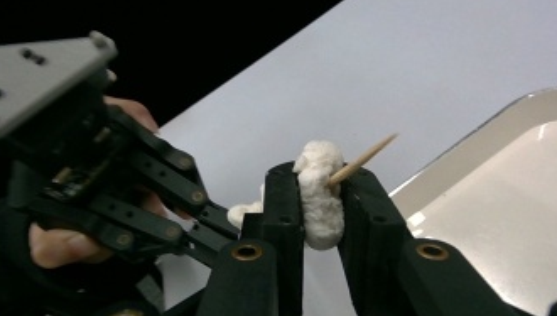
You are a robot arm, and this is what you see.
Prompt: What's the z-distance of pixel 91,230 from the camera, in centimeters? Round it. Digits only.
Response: 18

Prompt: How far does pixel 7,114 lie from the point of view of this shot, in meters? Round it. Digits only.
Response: 0.14

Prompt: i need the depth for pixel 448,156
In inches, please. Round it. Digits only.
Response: 8

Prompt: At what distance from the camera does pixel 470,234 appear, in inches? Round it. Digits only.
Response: 7

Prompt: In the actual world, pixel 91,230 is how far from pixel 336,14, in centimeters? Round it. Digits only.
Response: 39

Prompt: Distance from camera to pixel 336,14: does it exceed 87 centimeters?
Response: No

